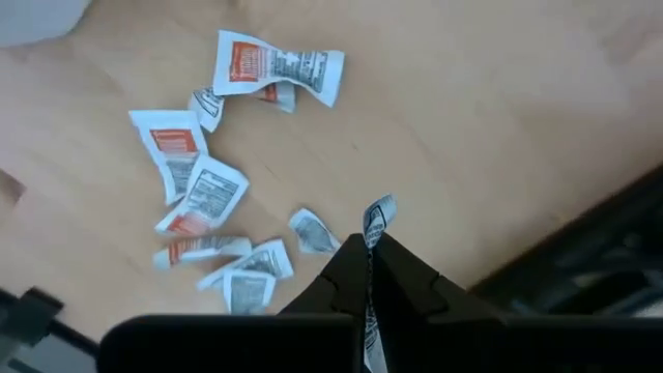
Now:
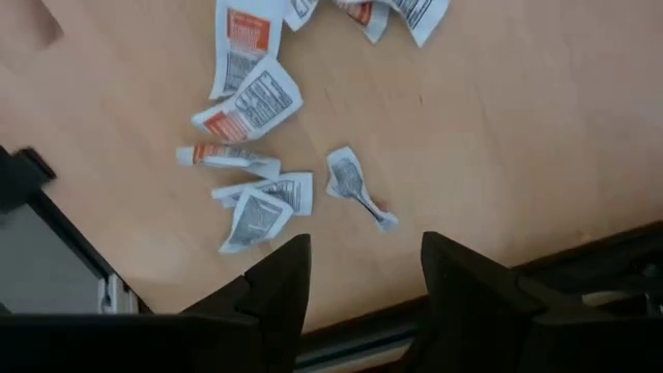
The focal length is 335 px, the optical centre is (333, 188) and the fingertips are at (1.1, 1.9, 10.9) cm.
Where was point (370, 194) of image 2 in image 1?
[339, 240]
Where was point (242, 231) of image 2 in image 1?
[239, 306]
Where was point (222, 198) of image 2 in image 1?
[208, 286]
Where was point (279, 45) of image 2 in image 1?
[206, 144]
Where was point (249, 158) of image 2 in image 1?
[218, 244]
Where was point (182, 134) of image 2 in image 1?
[154, 240]
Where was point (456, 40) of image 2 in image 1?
[365, 87]
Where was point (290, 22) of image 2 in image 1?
[206, 124]
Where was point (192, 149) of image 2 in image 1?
[167, 251]
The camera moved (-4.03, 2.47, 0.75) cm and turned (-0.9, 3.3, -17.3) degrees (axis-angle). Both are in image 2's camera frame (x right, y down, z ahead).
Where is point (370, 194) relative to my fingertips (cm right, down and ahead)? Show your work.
Same point in image 1: (339, 240)
Lens distortion: small
Without the rotation = (339, 240) rotated by (0.9, -3.3, 17.3) degrees = (305, 231)
Disparity in x = 305 - 370 = -65 px
Pixels from centre = 305 - 333 = -28 px
Depth = (focal length · move right - pixels from centre · move ahead) / disparity = (335 · (-4.03) - (-28) · 0.75) / (-65) = (-1350.05 - (-21)) / (-65) = -1329.05 / (-65) = 20.4 cm
Right of the camera = (x - centre x) · depth / focal length = (370 - 333) · 20.4 / 335 = 2.3 cm
Down from the camera = (y - centre y) · depth / focal length = (194 - 188) · 20.4 / 335 = 0.4 cm
From the fingertips = (right, down, depth) - fingertips = (2.3, 0.4, 20.4) - (1.1, 1.9, 10.9) = (1.2, -1.5, 9.5) cm
Between the fingers? no
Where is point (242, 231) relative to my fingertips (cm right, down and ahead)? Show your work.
Same point in image 1: (239, 306)
Lens distortion: small
Without the rotation = (239, 306) rotated by (0.9, -3.3, 17.3) degrees = (188, 266)
Disparity in x = 188 - 242 = -54 px
Pixels from centre = 188 - 333 = -145 px
Depth = (focal length · move right - pixels from centre · move ahead) / disparity = (335 · (-4.03) - (-145) · 0.75) / (-54) = (-1350.05 - (-108.75)) / (-54) = -1241.3 / (-54) = 23.0 cm
Right of the camera = (x - centre x) · depth / focal length = (242 - 333) · 23.0 / 335 = -6.2 cm
Down from the camera = (y - centre y) · depth / focal length = (231 - 188) · 23.0 / 335 = 3.0 cm
From the fingertips = (right, down, depth) - fingertips = (-6.2, 3.0, 23.0) - (1.1, 1.9, 10.9) = (-7.3, 1.1, 12.1) cm
Between the fingers? no
